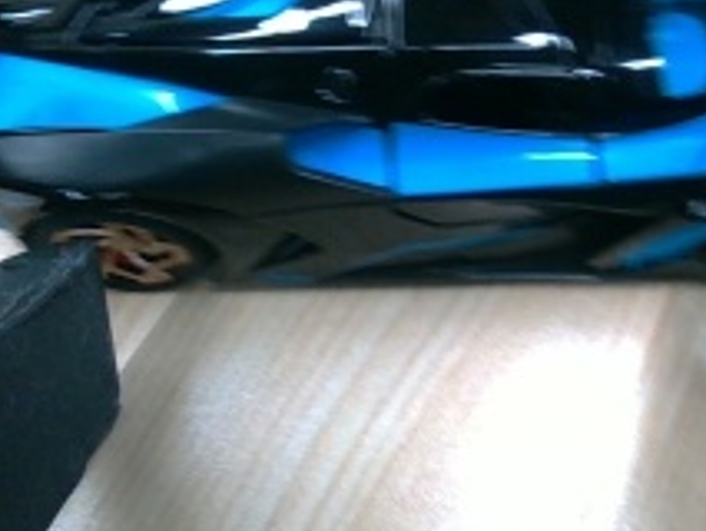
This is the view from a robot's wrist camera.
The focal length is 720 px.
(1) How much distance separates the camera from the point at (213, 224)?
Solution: 88 millimeters.
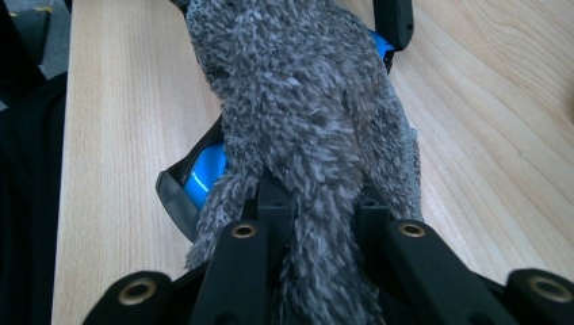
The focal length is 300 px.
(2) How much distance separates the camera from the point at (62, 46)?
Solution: 1065 millimeters.
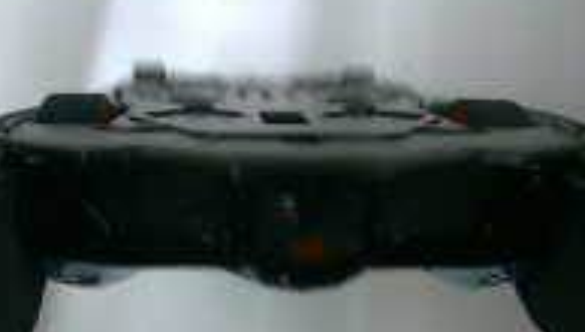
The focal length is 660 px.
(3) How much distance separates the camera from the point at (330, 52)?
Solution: 235 millimeters.
